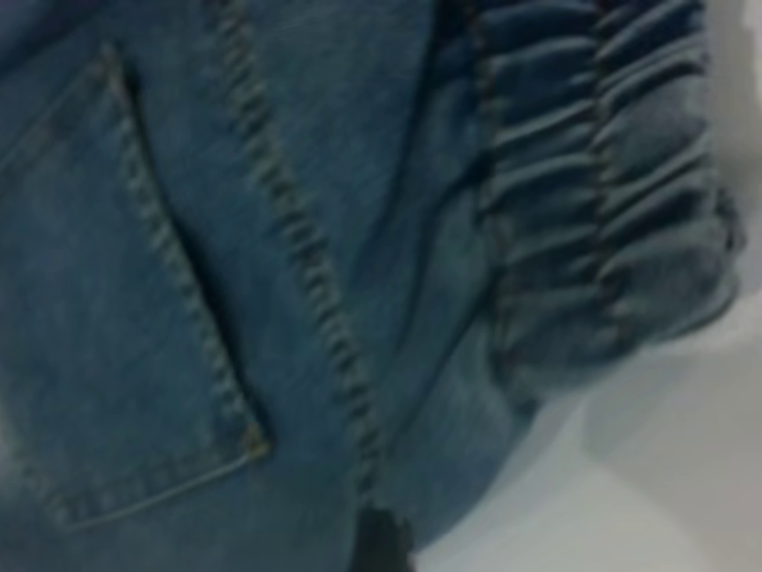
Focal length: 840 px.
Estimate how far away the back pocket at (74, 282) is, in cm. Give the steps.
Physical span ≈ 12.6 cm
Edge pixels: (20, 140), (159, 501)
Span in the image = √((159 - 20)² + (501 - 140)²) = 387 px
Distance from the camera = focal length × physical span / span in the image = 840 × 12.6 / 387 = 27.3 cm
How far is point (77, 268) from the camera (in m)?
0.271
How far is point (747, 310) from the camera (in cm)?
15.2
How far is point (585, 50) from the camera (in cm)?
16.1
